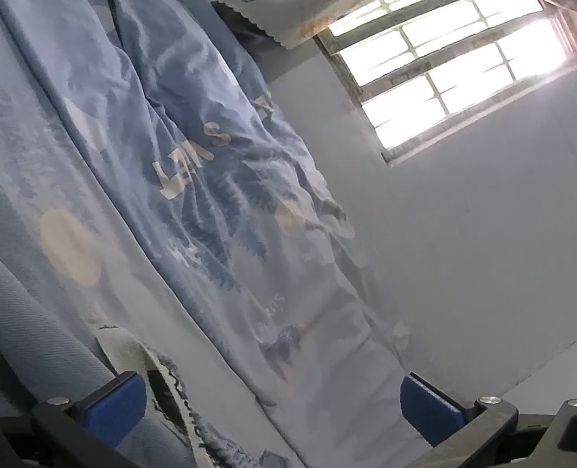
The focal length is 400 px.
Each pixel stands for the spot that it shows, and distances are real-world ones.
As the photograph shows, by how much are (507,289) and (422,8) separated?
1.102 meters

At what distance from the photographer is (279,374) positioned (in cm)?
69.5

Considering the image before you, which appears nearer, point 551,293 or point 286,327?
point 286,327

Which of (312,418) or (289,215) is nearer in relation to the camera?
(312,418)

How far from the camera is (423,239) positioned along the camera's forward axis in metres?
1.352

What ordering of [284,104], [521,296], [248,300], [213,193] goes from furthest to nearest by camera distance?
1. [521,296]
2. [284,104]
3. [213,193]
4. [248,300]

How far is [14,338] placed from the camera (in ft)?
0.442

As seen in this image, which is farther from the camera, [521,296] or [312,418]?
[521,296]

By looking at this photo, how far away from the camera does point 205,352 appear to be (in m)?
0.483

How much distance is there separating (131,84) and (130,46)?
0.139 meters

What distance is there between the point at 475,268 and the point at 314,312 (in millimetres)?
850

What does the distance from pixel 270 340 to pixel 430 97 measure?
3.717 ft

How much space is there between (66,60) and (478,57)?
1436 millimetres

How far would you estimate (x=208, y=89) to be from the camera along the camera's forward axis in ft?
2.647

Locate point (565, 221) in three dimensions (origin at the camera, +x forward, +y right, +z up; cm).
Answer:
(137.3, 112.9, 8.5)

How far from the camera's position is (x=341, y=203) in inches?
51.54

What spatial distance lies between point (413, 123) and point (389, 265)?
0.526 m

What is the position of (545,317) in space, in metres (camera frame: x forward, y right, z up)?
(1.442, 1.099, -0.322)

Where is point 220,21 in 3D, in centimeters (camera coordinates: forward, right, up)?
(104.7, -18.6, 62.2)

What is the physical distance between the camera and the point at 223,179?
76.7cm

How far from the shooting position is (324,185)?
116.5cm

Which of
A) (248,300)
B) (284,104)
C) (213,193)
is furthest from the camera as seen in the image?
(284,104)

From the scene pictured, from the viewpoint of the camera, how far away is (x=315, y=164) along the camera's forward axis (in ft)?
4.178
